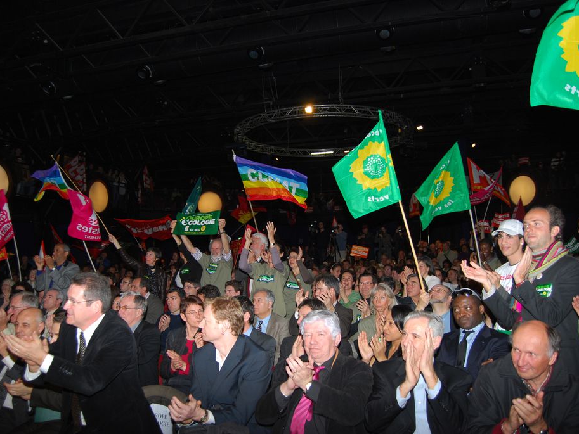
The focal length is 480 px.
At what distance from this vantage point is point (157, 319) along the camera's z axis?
7.30 meters

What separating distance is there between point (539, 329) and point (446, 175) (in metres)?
3.40

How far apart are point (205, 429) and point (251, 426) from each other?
445 millimetres

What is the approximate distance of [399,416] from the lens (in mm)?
3544

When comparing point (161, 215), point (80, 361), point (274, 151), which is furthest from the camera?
point (161, 215)

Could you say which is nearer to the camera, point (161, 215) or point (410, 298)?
point (410, 298)

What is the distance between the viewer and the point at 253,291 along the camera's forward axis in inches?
296

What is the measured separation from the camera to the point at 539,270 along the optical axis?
4.12m

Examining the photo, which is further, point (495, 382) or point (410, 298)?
point (410, 298)

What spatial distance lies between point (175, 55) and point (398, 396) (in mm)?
8783

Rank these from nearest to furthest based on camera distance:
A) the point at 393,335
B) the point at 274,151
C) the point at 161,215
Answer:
1. the point at 393,335
2. the point at 274,151
3. the point at 161,215

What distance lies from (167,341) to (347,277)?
3.63m

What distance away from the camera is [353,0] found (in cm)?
857

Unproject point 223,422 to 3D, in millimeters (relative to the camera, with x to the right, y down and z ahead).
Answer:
(-507, 1585, 3682)

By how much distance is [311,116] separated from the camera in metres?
12.8

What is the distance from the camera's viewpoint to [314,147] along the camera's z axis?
20398 millimetres

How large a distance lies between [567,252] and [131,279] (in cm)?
699

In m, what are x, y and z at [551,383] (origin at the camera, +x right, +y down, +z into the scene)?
(1.81, 1.15, 3.38)

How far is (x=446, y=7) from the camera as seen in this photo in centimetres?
896

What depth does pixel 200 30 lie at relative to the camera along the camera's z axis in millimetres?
9259

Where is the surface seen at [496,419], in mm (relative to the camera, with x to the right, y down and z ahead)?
(1458, 1428, 3426)

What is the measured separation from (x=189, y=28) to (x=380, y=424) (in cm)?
822

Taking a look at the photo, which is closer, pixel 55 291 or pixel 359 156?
pixel 359 156
